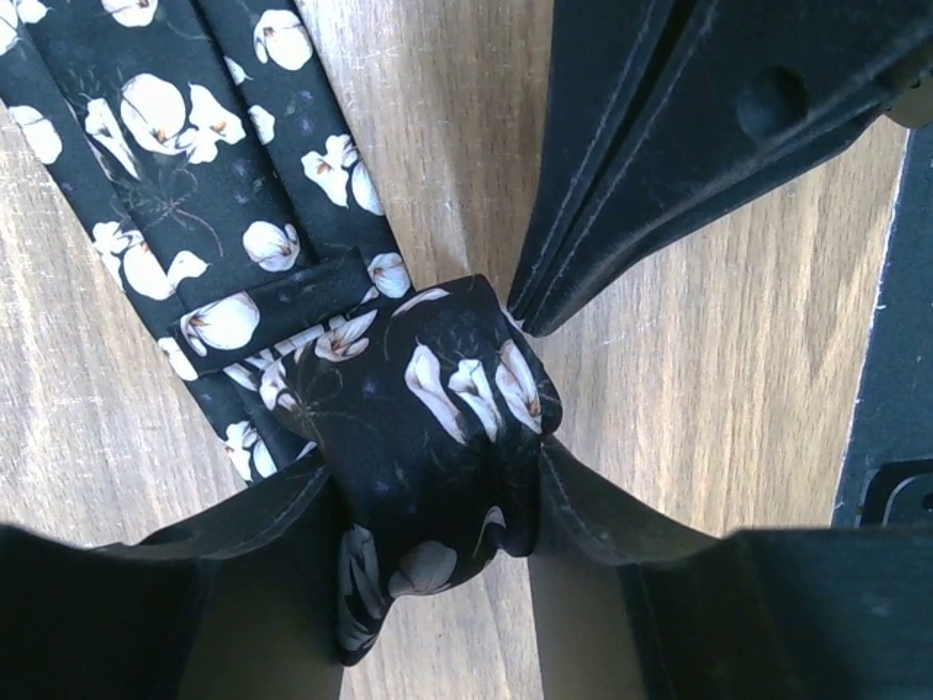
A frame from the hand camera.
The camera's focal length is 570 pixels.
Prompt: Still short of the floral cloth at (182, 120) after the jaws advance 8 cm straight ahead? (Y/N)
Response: N

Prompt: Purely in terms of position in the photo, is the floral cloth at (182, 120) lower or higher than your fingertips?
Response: higher

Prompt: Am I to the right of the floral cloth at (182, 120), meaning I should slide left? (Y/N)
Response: Y

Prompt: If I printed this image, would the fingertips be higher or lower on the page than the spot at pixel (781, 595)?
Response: higher

